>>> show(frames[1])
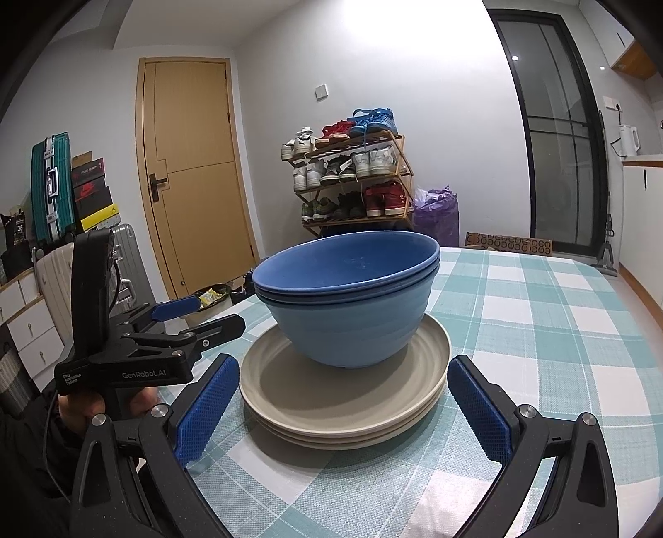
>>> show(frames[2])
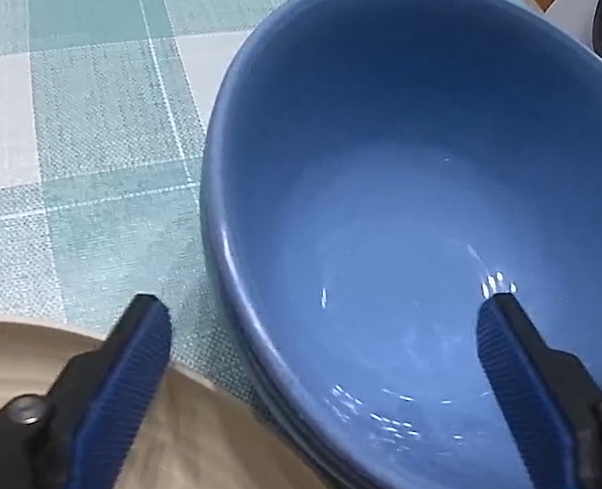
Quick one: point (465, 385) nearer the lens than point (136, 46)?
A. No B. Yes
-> B. Yes
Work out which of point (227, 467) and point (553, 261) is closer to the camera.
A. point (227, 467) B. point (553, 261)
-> A. point (227, 467)
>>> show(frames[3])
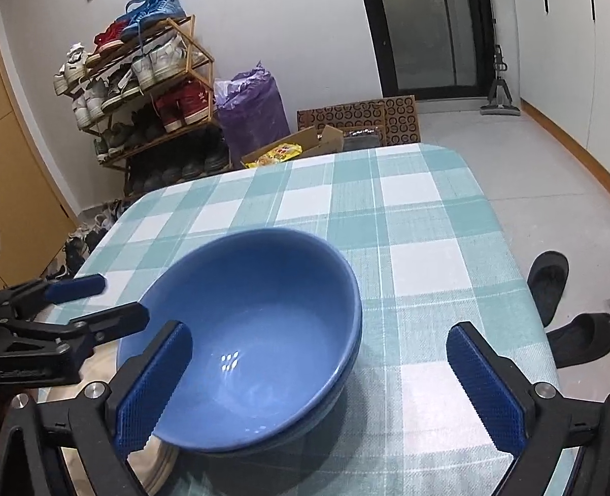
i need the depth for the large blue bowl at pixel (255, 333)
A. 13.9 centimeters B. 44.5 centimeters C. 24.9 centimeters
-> C. 24.9 centimeters
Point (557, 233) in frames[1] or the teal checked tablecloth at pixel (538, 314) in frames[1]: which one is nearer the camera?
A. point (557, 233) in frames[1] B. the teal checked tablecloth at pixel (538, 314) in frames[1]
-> B. the teal checked tablecloth at pixel (538, 314) in frames[1]
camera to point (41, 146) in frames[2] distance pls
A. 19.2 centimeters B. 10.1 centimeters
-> A. 19.2 centimeters
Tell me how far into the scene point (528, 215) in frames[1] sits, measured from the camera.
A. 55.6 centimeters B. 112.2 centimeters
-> B. 112.2 centimeters
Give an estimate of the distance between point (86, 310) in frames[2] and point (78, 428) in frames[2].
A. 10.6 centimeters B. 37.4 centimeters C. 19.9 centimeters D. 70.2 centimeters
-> A. 10.6 centimeters
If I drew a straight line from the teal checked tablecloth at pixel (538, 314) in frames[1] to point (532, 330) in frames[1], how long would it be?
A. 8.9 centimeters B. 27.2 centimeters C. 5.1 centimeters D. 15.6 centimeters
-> C. 5.1 centimeters
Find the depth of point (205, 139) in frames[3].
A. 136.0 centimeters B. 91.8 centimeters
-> A. 136.0 centimeters
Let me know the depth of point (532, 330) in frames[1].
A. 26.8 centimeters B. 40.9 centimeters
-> A. 26.8 centimeters
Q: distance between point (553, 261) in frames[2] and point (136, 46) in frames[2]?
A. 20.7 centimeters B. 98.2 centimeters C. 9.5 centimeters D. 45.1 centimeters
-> A. 20.7 centimeters
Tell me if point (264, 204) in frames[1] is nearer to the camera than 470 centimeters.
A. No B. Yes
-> B. Yes
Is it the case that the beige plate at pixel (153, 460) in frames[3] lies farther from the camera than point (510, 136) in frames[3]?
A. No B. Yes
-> A. No
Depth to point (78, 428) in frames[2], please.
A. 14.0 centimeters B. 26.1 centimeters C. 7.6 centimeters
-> C. 7.6 centimeters
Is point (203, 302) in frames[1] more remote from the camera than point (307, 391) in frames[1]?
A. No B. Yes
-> B. Yes
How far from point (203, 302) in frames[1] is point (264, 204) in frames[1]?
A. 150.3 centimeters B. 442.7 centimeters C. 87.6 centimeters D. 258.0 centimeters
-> A. 150.3 centimeters
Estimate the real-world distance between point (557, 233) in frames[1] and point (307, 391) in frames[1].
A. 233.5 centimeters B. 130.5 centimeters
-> A. 233.5 centimeters
